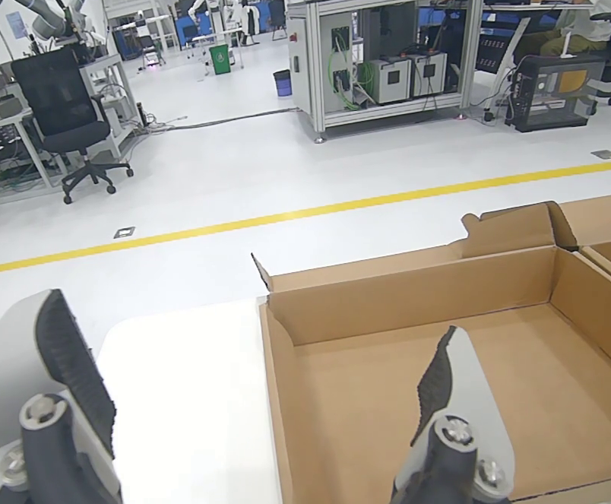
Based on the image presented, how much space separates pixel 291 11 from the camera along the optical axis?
307.1 cm

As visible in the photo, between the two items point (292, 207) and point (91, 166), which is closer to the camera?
point (292, 207)

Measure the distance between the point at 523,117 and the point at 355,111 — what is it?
1197 millimetres

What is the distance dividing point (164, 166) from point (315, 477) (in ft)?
10.760

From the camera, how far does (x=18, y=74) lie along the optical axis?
261.2 centimetres

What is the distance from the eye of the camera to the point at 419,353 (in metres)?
0.380

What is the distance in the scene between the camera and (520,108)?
2937 millimetres

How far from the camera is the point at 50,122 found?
271.7 centimetres

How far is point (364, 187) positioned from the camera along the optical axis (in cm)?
239.4

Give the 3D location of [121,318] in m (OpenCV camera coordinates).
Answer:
(-0.839, 0.294, 1.548)

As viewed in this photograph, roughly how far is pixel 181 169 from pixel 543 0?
282.3 cm

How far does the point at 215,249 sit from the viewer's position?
1957mm

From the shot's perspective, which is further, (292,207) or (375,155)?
(375,155)

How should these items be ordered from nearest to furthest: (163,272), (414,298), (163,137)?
1. (414,298)
2. (163,272)
3. (163,137)

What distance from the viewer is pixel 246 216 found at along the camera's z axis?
2.245 metres

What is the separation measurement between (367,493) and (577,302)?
0.291 meters

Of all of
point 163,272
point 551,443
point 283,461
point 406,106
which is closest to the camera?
point 283,461

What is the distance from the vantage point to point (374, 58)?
126.89 inches

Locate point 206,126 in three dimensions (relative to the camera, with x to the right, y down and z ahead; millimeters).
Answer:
(-1053, -1331, 3956)

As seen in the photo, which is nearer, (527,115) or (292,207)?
(292,207)

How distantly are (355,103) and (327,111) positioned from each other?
0.776 feet

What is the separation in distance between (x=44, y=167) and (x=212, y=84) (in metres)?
2.722

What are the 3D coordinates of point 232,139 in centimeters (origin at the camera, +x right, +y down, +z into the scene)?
(-68.1, -103.8, 347.3)
